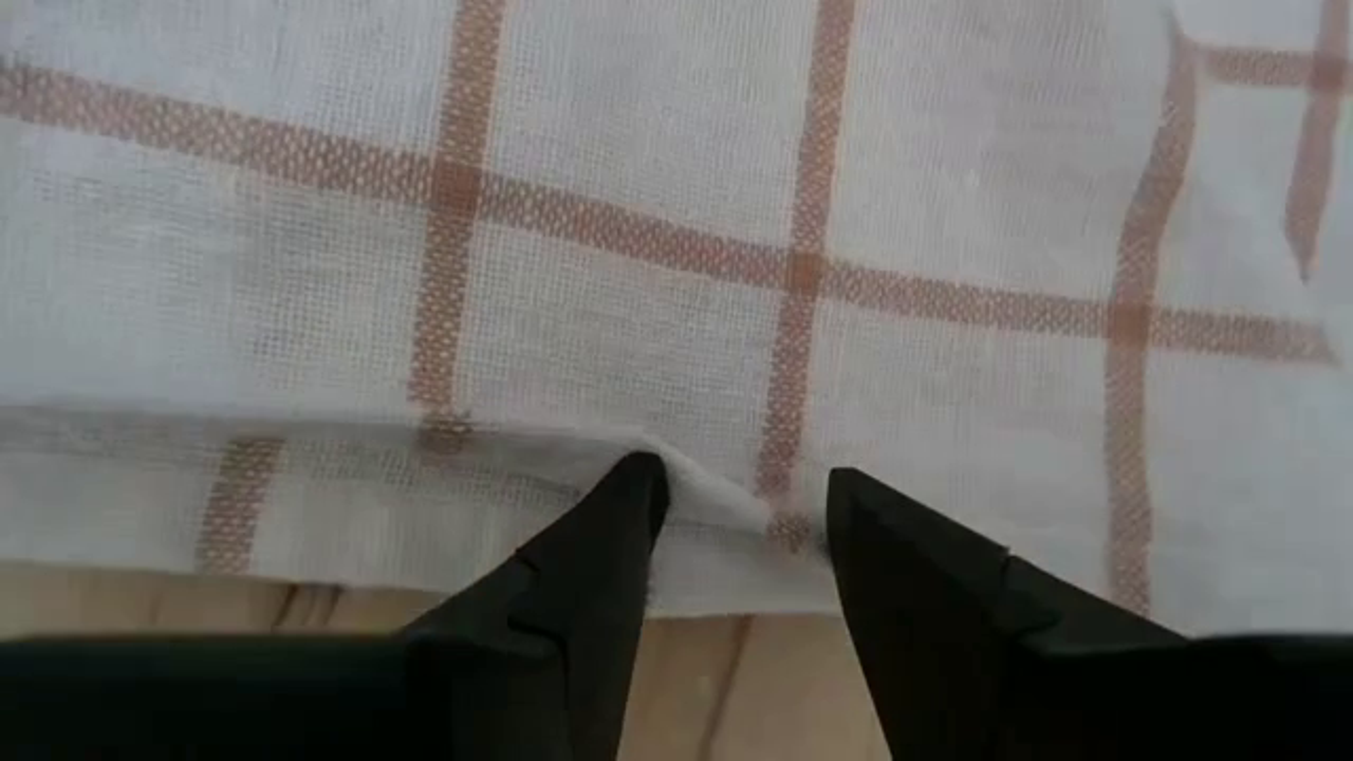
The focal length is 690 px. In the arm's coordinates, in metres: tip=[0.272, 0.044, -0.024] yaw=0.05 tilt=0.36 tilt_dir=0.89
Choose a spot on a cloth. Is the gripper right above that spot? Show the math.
Cloth: pixel (438, 246)
Where the gripper would land: (731, 496)
Gap right in the image ≈ -0.047 m
Gap up in the image ≈ 0.041 m
Image right, in the arm's axes = (cos(yaw), sin(yaw)) = (cos(0.05), sin(0.05)) = (0.999, 0.050)
Image up, in the arm's axes = (-sin(yaw), cos(yaw)) = (-0.050, 0.999)
Move = gap right × image right + gap up × image up = -0.047 × (0.999, 0.050) + 0.041 × (-0.050, 0.999) = (-0.049, 0.039) m
Target = tip + move = (0.272, 0.044) + (-0.049, 0.039) = (0.223, 0.083) m
Length of the move = √((-0.049)² + 0.039²) = 0.063 m
Lined up (within 0.02 m)? 0.063 ≥ 0.02, so no
